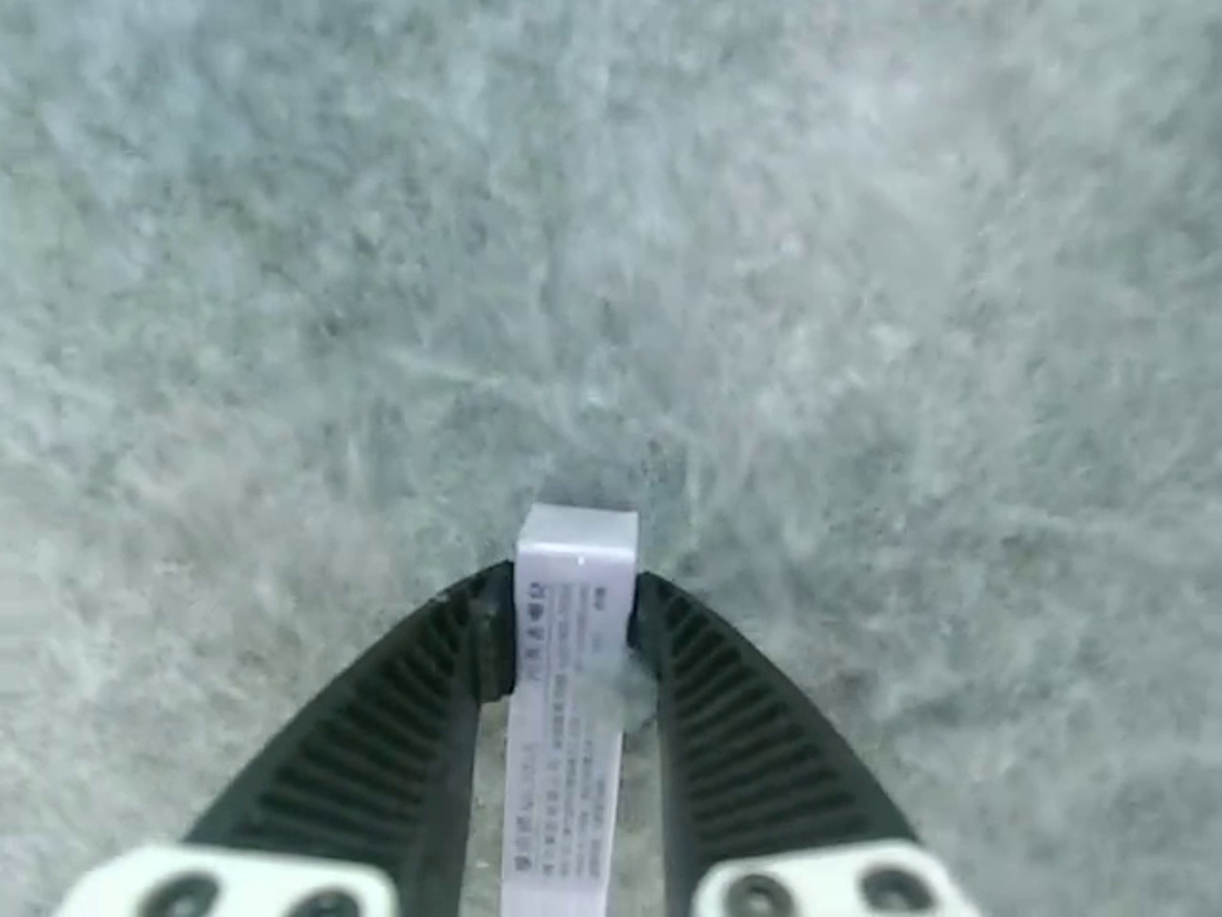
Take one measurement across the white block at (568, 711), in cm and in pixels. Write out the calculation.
Actual size ~ 1.6 cm
Edges: (509, 709), (622, 714)
Size in the image = sqrt((622 - 509)**2 + (714 - 709)**2) = 113 px
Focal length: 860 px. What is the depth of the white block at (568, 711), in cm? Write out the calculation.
Depth = focal length * actual size / size in the image = 860 * 1.6 / 113 = 12.2 cm
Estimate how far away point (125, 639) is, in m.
0.137
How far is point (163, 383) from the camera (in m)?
0.128
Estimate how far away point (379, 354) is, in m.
0.126
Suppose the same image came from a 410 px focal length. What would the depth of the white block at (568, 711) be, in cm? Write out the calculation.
Depth = focal length * actual size / size in the image = 410 * 1.6 / 113 = 5.8 cm
